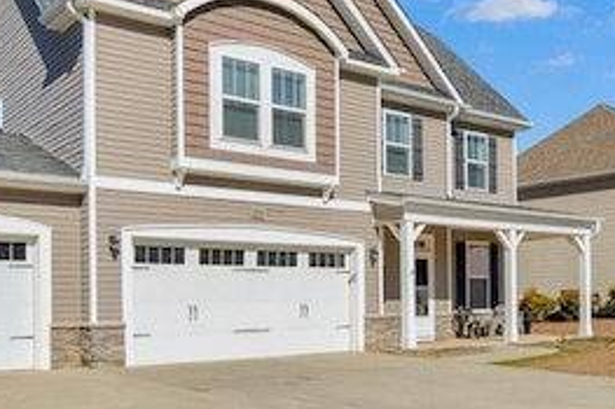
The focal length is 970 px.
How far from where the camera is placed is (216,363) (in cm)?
1748

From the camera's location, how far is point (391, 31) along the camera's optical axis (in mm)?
23203

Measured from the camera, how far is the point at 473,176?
83.5ft

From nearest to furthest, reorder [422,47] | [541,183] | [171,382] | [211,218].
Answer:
1. [171,382]
2. [211,218]
3. [422,47]
4. [541,183]

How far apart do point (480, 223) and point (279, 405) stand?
425 inches

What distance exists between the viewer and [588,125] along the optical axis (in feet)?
131

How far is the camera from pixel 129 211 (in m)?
16.9

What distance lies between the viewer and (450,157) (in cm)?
2436

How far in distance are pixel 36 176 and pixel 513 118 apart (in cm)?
1438

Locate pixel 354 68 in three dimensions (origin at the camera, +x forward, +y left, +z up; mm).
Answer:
(20736, -1006, 2938)

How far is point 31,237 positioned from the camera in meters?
16.0

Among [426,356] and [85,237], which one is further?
[426,356]

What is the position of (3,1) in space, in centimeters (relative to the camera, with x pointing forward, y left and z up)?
(1979, 630, 422)

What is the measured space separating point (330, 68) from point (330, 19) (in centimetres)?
130

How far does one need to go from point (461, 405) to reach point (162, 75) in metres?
8.33

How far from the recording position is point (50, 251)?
53.1 ft

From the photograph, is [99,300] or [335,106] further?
[335,106]

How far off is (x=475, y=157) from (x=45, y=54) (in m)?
12.1

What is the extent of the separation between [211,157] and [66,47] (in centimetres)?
326

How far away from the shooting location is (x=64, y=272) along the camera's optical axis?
1641 cm

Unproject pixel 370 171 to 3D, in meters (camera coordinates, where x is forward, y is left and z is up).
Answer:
(21.37, -1.39, 0.74)

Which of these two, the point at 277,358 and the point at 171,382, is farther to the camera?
the point at 277,358

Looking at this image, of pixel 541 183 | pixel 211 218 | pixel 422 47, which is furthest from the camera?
pixel 541 183
